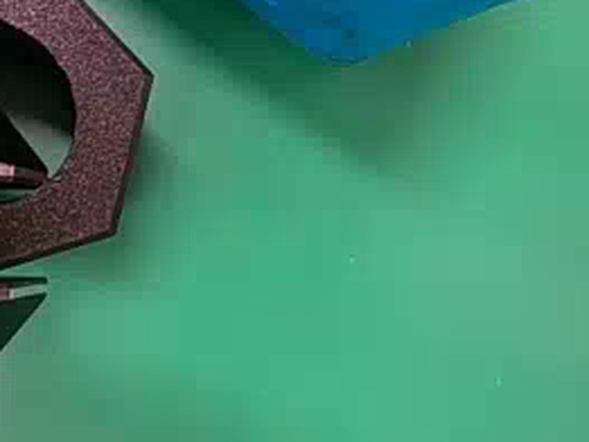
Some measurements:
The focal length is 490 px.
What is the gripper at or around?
A dark, nut-shaped ring
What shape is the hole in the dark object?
Round
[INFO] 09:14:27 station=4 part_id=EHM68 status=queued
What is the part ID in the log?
The part ID is EHM68.
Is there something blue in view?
Yes, at the top edge.
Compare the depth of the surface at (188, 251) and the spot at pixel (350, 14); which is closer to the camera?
spot at pixel (350, 14)
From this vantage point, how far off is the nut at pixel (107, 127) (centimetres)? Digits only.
13.7
